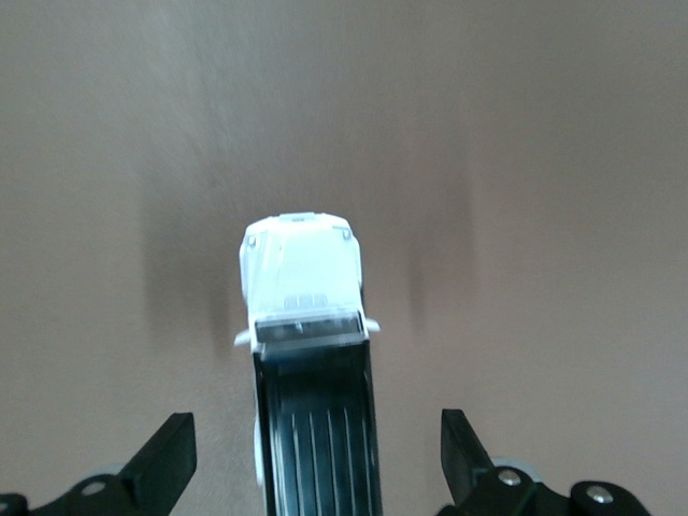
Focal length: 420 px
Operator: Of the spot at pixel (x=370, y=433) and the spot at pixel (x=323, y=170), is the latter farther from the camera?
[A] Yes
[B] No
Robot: [A] Yes
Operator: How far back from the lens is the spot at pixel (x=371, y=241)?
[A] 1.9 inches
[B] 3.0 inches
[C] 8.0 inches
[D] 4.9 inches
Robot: [C] 8.0 inches
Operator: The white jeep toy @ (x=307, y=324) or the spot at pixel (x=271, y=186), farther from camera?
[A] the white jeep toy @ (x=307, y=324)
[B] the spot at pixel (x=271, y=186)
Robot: [B] the spot at pixel (x=271, y=186)
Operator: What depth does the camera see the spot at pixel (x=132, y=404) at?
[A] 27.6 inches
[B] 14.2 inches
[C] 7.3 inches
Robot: [C] 7.3 inches
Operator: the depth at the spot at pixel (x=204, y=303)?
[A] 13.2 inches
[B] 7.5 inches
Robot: [B] 7.5 inches
